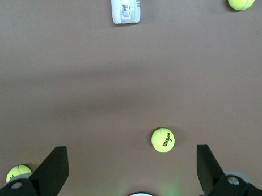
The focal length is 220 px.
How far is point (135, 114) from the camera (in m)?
0.670
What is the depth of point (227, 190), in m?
0.098
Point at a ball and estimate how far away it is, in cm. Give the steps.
Location: (163, 140)
Edges: (163, 127), (163, 152)
Size in pixels = 152 - 127 = 25 px
Actual size ≈ 7.0 cm
Depth = focal length × actual size / size in pixels = 220 × 7.0 / 25 = 61.6 cm
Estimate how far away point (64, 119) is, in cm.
67.6
